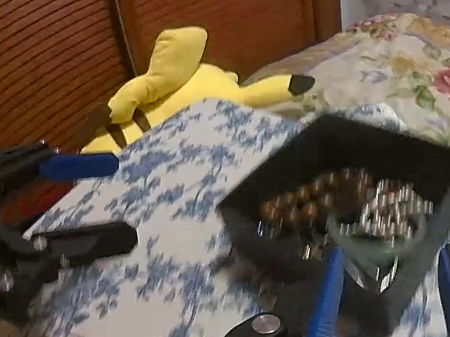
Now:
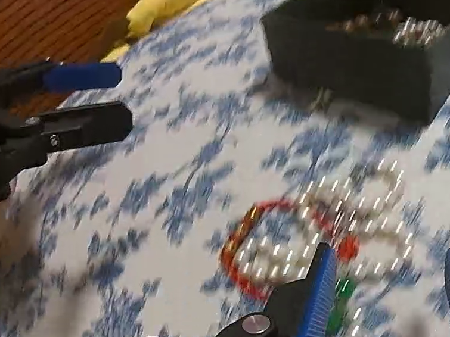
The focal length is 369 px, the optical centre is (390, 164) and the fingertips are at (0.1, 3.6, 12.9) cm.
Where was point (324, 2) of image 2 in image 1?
[295, 158]
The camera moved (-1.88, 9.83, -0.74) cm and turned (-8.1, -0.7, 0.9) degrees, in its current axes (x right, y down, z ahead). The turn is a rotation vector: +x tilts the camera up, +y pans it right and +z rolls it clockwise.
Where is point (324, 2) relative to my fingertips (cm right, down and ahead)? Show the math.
In image 1: (295, 158)
Lens distortion: too large to triangulate
Depth by eye ≈ 28.3 cm
Right of the camera ≈ -5.5 cm
Down from the camera ≈ -13.6 cm
Offset = (right, down, depth) - fingertips = (-5.5, -13.6, 28.3) - (0.1, 3.6, 12.9) = (-5.6, -17.2, 15.4) cm
Would the fingertips close on that exact spot? no
